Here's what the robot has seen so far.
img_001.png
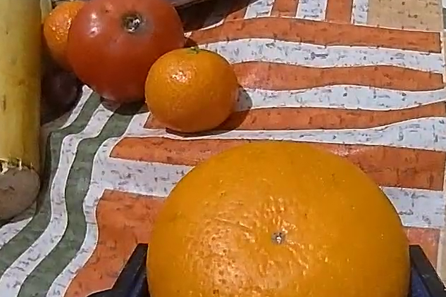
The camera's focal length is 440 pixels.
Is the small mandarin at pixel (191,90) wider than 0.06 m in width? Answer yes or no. no
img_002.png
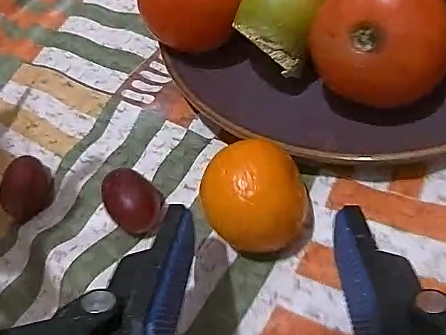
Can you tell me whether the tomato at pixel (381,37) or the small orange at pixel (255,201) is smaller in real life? small orange
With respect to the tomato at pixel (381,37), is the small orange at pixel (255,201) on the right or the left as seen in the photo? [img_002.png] left
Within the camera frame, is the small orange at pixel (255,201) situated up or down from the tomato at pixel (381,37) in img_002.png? down
